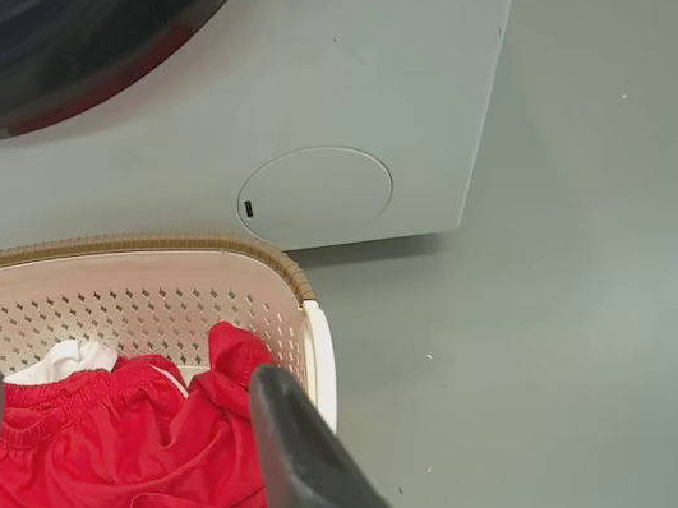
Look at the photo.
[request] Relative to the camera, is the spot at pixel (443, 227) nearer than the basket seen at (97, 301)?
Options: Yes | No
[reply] No
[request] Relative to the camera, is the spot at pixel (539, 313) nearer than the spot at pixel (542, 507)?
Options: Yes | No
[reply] No
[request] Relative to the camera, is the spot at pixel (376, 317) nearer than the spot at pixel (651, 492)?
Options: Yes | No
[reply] No
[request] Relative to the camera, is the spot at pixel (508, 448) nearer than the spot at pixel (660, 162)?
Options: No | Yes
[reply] Yes
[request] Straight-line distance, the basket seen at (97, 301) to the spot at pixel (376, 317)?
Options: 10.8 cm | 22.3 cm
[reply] 22.3 cm
